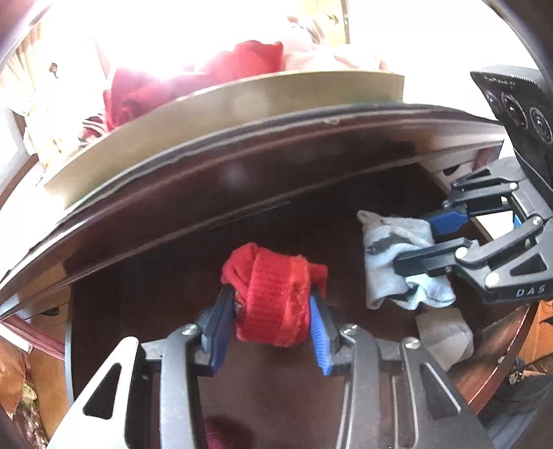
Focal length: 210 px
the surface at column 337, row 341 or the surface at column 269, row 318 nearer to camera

The surface at column 337, row 341.

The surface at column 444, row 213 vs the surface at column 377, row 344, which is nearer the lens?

The surface at column 377, row 344.

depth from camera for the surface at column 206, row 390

11.9 centimeters.

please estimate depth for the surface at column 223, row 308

9.0 centimeters.

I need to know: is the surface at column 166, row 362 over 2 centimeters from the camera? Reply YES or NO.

YES.

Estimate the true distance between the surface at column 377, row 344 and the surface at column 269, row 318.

5.2 centimeters.

